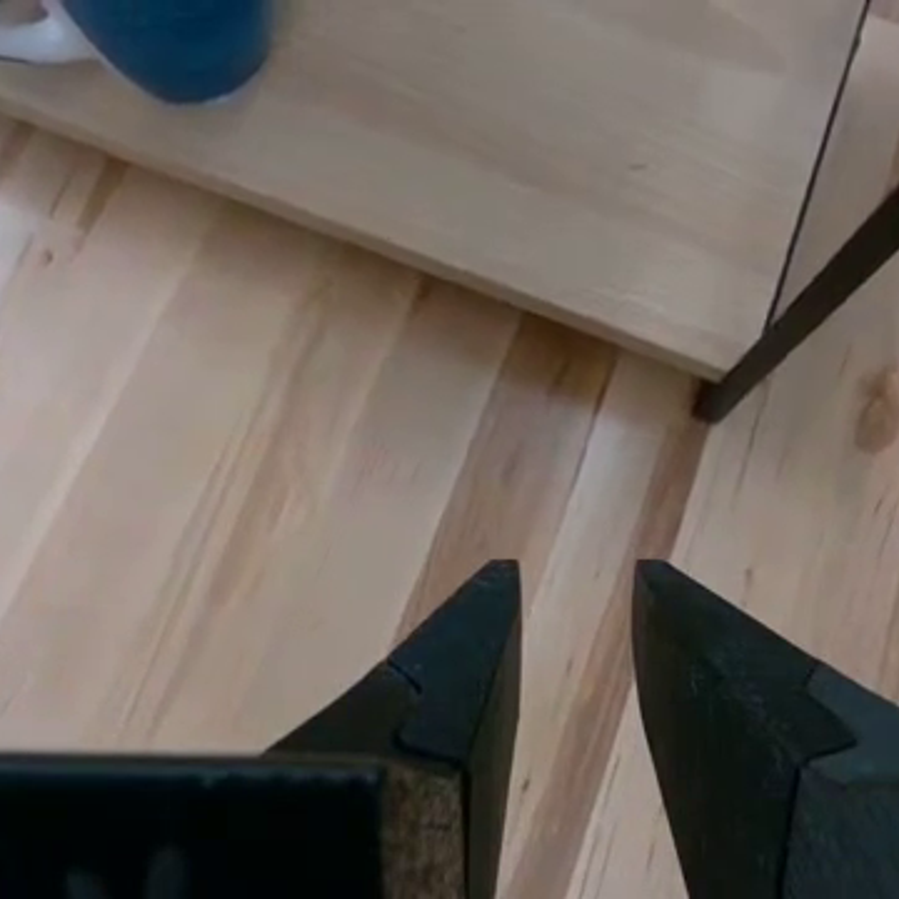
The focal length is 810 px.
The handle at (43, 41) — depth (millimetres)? 296
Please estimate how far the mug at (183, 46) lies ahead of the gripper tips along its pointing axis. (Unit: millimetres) 202
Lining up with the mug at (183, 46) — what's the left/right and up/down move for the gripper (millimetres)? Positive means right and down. (-121, -93)
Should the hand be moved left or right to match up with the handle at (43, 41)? left
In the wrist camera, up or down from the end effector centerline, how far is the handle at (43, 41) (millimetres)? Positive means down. -99
